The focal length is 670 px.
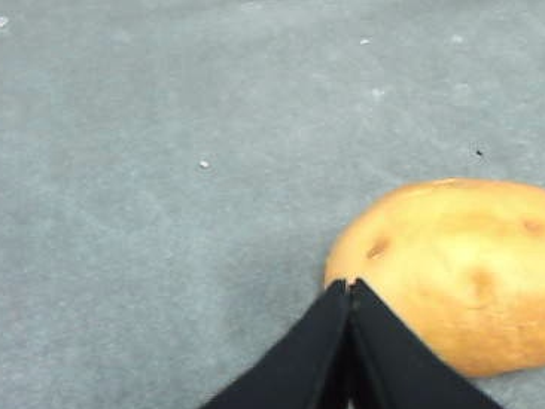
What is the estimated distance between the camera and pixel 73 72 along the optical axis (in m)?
0.376

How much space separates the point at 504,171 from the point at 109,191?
176mm

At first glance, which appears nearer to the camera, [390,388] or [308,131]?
[390,388]

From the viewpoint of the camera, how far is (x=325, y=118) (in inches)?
13.19

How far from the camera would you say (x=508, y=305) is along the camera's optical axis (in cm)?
18.7

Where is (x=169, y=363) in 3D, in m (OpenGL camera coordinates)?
(-0.035, -0.054, -0.241)

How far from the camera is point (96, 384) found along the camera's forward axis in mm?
238

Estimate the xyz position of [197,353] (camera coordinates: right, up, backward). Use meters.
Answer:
(-0.026, -0.052, -0.243)

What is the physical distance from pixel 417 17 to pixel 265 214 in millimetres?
189

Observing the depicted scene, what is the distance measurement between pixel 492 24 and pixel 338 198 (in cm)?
17.8

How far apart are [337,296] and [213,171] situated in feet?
0.643

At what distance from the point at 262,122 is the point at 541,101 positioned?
0.471ft

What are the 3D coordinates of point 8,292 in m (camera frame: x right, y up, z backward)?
(-0.098, -0.032, -0.269)

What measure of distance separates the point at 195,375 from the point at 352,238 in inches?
2.84

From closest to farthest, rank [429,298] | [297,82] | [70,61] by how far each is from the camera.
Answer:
[429,298] < [297,82] < [70,61]

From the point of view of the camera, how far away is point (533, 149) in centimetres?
30.9

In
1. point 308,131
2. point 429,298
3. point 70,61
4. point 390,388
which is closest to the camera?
point 390,388

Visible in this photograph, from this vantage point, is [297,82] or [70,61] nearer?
[297,82]

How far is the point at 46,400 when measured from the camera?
0.770ft

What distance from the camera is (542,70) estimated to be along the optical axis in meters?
0.355

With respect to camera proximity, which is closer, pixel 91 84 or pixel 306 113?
pixel 306 113

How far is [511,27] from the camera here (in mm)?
388

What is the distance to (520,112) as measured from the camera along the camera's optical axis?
330 mm
